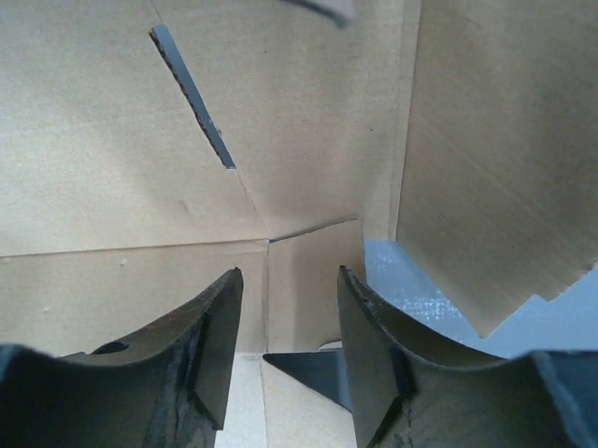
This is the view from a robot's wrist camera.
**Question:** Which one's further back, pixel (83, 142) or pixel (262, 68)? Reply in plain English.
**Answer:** I'd go with pixel (83, 142).

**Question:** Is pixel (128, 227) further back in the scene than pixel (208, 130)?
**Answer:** yes

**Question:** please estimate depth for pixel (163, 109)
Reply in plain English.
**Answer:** The depth is 12.2cm.

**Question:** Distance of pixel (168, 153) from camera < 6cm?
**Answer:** no

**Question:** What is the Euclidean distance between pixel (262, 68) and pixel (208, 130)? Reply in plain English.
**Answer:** Straight line: 3.3cm.

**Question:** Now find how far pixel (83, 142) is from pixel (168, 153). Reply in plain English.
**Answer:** Close to 3.1cm.

